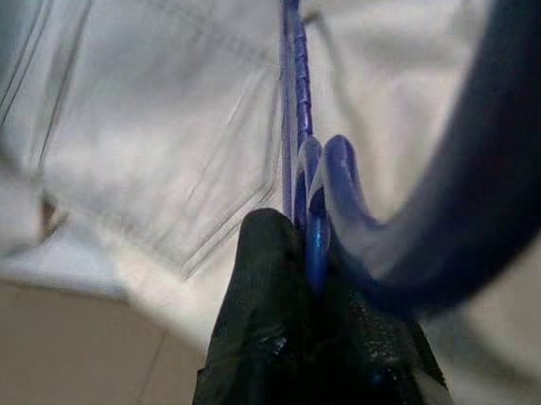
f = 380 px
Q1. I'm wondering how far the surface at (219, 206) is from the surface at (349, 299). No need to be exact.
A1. 18 cm

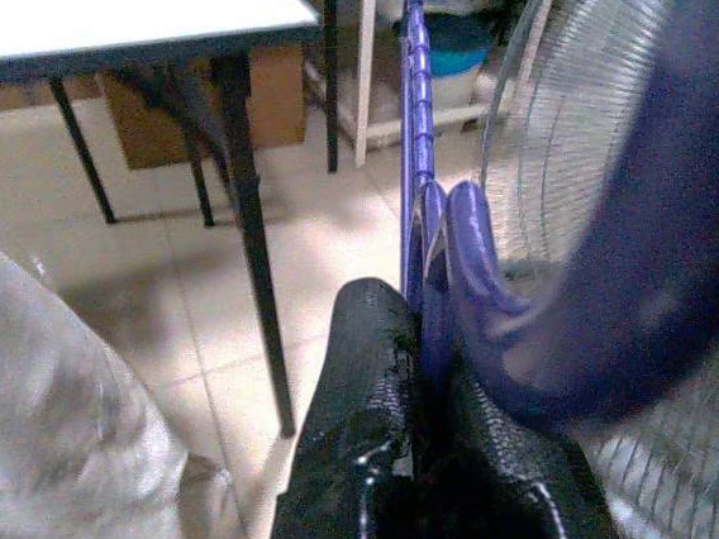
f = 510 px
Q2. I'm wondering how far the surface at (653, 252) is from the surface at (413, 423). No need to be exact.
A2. 3 cm

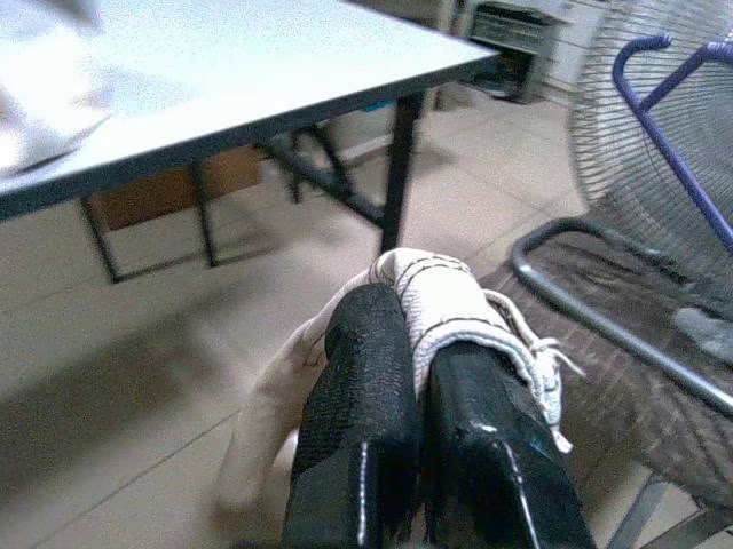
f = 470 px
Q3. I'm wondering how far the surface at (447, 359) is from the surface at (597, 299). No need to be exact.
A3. 66 cm

